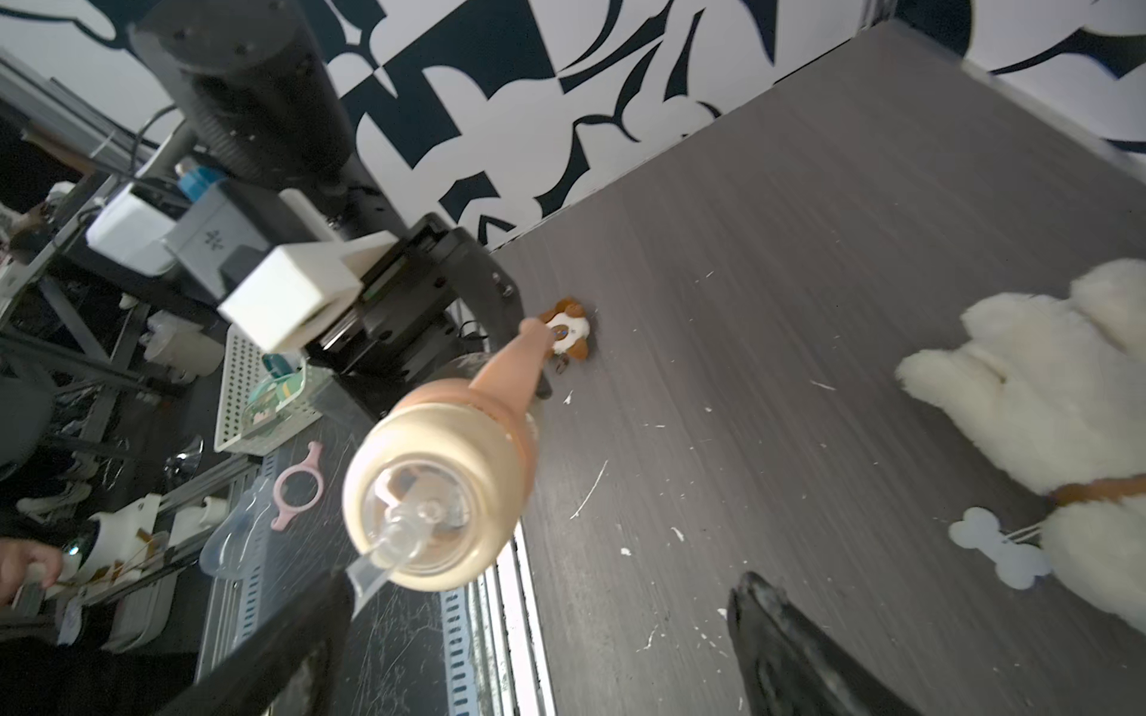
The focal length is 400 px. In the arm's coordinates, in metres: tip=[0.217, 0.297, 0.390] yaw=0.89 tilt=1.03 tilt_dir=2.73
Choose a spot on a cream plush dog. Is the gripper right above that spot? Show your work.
Cream plush dog: pixel (1009, 391)
Spot straight below the gripper: (706, 601)
Gap right in the picture ≈ 0.255 m
Gap up in the picture ≈ 0.136 m
Picture right, in the arm's axes = (cos(yaw), sin(yaw)) = (cos(0.89), sin(0.89)) = (0.629, 0.777)
Picture up, in the arm's axes = (-sin(yaw), cos(yaw)) = (-0.777, 0.629)
Move = gap right × picture right + gap up × picture up = 0.255 × (0.629, 0.777) + 0.136 × (-0.777, 0.629) = (0.055, 0.284) m
New position = tip + move = (0.217, 0.297) + (0.055, 0.284) = (0.272, 0.581) m
Length of the move = √(0.055² + 0.284²) = 0.289 m
Lined up (within 0.02 m)? 0.289 ≥ 0.02, so no
